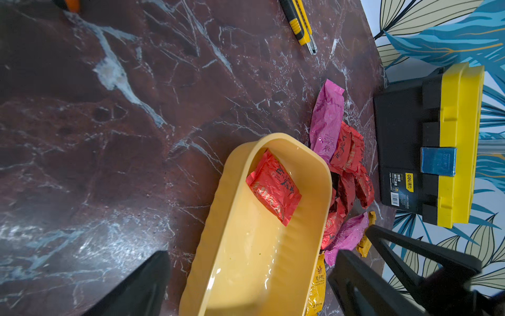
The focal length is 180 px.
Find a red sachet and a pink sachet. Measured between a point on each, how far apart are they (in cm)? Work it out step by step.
Red sachet: at (274, 189), depth: about 23.4 cm
Pink sachet: at (328, 109), depth: about 30.4 cm
Offset across the image: about 15.6 cm
Depth offset = 30.4 - 23.4 = 7.0 cm
Straight-line distance = sqrt(offset across the image^2 + depth offset^2) = sqrt(15.6^2 + 7.0^2) = 17.1 cm
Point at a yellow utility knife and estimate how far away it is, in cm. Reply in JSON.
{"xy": [306, 38], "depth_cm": 27.9}
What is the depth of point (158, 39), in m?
0.17
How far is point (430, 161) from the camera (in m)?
0.42
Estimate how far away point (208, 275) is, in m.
0.15
